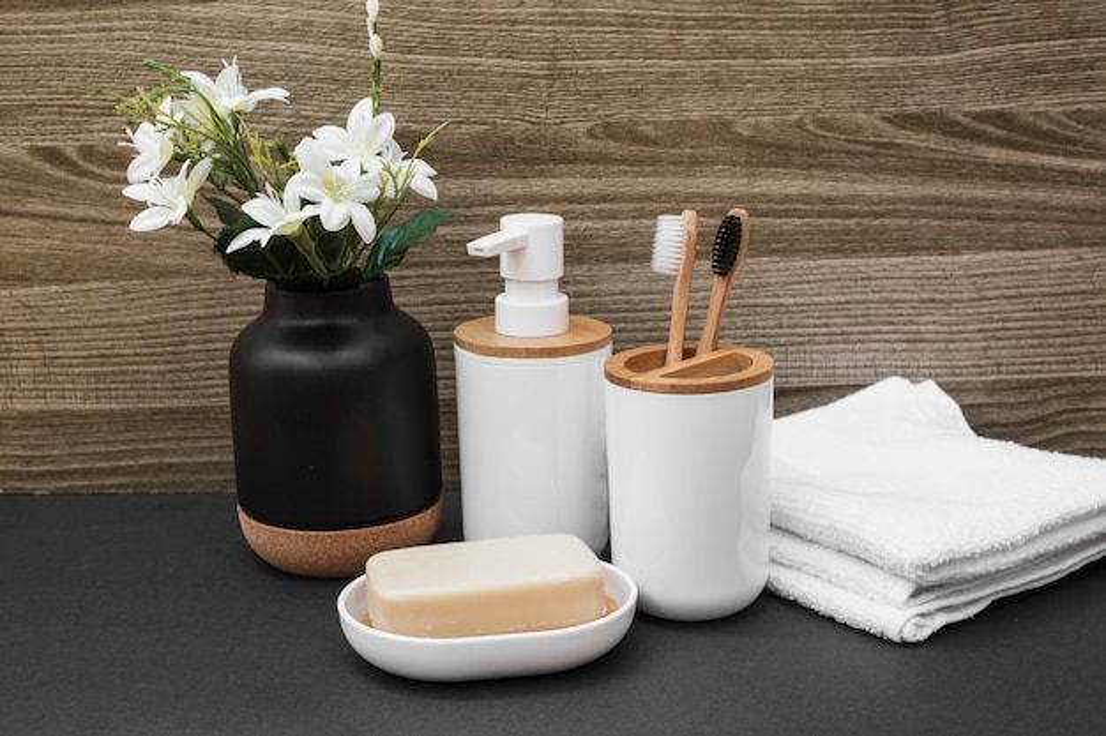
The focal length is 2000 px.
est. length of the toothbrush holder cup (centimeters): 11.8
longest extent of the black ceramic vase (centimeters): 13.4
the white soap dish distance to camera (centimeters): 84.6
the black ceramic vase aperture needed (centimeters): 9.6
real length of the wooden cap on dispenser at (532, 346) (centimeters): 7.4
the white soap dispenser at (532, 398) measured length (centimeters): 15.2
